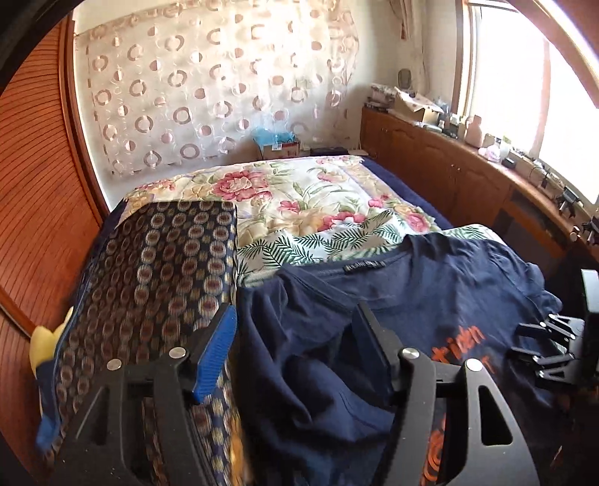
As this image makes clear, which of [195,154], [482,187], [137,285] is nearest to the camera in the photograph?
[137,285]

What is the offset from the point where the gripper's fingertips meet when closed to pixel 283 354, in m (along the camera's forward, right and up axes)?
(0.057, -0.009, -0.055)

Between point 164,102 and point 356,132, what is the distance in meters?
1.66

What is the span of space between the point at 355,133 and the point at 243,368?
2163 mm

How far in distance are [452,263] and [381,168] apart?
111.4 centimetres

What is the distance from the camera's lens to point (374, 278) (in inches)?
10.89

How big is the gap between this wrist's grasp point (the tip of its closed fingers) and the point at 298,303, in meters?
0.12

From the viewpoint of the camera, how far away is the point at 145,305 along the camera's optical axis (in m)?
0.15

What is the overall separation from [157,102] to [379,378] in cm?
194.1

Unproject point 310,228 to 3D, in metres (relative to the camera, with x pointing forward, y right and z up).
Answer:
(0.771, 0.055, 0.077)

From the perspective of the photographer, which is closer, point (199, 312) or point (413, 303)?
point (199, 312)

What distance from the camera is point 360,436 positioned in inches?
5.46

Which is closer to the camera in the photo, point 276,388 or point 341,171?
point 276,388

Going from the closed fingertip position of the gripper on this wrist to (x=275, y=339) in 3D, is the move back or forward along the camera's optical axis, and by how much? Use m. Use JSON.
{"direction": "forward", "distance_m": 0.063}

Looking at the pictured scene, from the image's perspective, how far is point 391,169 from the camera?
169.1 cm

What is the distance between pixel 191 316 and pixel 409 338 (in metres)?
0.21

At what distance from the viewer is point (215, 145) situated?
1.64 m

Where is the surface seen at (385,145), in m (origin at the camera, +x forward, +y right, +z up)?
(1.664, 0.750, 0.875)

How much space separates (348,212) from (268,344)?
74.0cm

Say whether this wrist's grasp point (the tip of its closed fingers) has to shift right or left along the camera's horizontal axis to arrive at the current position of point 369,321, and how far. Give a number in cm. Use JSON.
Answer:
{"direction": "right", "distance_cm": 3.1}

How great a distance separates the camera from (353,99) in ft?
5.40

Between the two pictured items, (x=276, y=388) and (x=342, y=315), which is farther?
(x=342, y=315)

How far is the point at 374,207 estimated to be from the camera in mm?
896

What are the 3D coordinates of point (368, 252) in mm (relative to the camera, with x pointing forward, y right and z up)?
(319, 107, -1)

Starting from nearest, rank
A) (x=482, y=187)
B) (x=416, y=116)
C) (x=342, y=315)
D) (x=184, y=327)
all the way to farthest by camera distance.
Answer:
(x=184, y=327)
(x=342, y=315)
(x=482, y=187)
(x=416, y=116)

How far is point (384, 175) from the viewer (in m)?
1.15

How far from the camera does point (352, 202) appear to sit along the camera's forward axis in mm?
919
